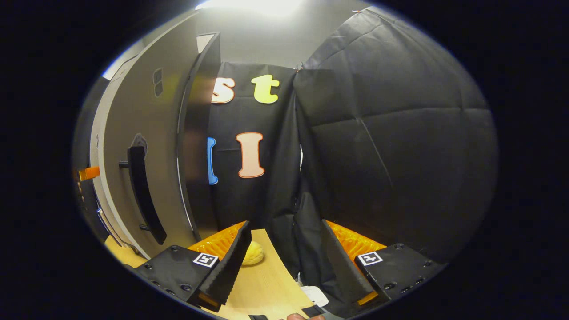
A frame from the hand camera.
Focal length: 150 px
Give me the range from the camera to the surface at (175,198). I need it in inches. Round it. 9
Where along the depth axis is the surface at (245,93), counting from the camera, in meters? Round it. 0.76
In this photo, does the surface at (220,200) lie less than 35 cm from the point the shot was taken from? no
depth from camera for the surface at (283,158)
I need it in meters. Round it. 0.86
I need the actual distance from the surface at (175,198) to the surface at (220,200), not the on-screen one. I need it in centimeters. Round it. 50
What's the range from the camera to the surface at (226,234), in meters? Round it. 0.11
